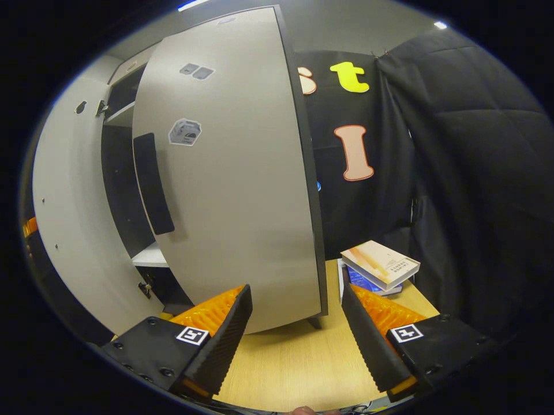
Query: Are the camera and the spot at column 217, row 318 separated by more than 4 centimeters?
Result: Yes.
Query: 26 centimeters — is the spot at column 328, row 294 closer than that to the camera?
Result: No.
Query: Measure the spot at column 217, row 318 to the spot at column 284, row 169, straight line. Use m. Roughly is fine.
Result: 0.22 meters.
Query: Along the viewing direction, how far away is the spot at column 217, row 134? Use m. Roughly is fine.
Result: 0.22 meters.
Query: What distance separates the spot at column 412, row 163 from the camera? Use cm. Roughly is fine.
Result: 70 centimeters.
